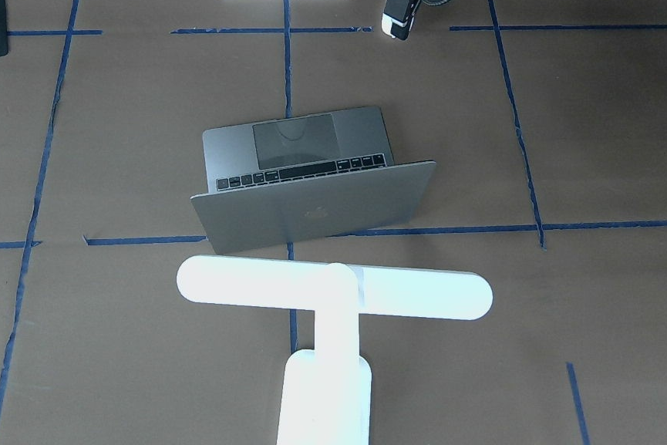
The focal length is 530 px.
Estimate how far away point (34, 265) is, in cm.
80.2
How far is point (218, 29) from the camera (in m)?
0.995
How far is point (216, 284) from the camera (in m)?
0.461
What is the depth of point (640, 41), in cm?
102.4
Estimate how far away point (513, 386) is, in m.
0.757
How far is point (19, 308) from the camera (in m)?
0.776
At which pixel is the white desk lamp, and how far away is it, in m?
(325, 388), 0.423 m
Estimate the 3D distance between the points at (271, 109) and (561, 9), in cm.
61.3
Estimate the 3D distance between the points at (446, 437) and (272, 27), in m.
0.743
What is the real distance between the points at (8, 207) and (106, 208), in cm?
15.4
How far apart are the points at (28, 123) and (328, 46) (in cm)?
53.4
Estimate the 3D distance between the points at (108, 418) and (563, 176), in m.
0.786
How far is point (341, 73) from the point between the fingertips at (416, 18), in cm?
30.3
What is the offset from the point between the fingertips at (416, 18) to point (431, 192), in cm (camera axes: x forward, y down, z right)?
20.3, 22.9, 5.9
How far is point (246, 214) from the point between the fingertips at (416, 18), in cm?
33.1
